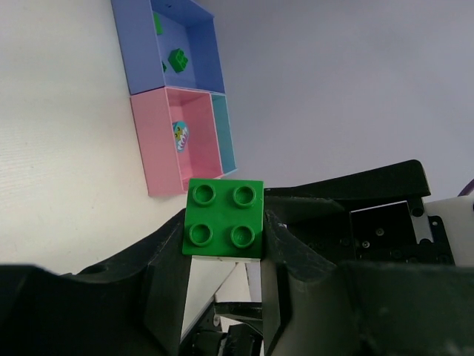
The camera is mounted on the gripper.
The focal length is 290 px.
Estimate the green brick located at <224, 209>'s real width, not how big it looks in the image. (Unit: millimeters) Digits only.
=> 31
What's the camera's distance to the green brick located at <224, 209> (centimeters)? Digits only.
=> 11.6
